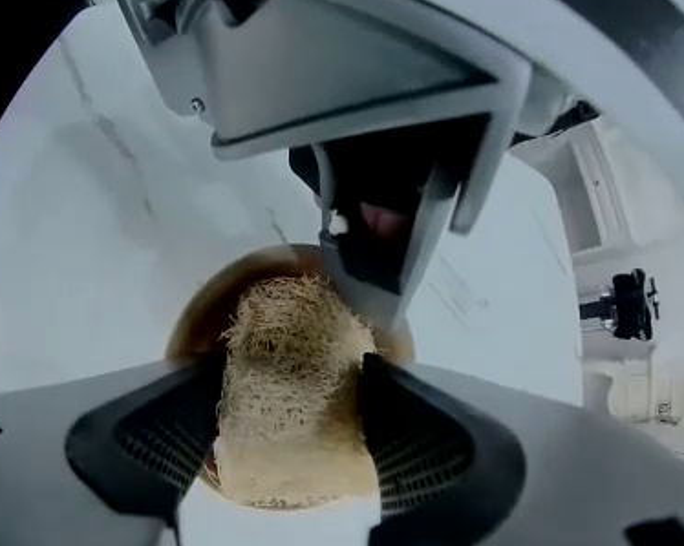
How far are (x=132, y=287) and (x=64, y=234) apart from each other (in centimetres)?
5.3

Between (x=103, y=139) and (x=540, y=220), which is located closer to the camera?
(x=103, y=139)

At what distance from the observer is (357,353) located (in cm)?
9.0

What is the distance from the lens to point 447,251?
0.253 m

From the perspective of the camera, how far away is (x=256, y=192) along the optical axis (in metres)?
0.174

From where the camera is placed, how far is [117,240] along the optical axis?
0.414 feet

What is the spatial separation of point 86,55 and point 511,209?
0.481 m

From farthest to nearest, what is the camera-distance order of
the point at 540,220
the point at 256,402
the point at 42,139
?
the point at 540,220 → the point at 42,139 → the point at 256,402

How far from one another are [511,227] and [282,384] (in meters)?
0.348

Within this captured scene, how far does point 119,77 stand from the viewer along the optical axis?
0.420ft

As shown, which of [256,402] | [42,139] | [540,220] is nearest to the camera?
[256,402]

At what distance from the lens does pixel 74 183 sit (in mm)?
113

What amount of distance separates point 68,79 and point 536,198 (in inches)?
22.86

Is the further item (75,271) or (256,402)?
(75,271)

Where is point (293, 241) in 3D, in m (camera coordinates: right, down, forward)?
(-0.032, -0.020, 0.179)

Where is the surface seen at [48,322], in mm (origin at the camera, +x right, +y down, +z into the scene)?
(-154, 37, 102)

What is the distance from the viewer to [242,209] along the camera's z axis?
0.167 metres

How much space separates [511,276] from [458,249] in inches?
3.79

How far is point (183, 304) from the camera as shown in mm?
142

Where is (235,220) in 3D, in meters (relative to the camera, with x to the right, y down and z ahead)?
(-0.068, -0.032, 0.164)

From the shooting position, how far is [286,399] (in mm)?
73

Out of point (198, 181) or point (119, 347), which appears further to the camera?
point (198, 181)
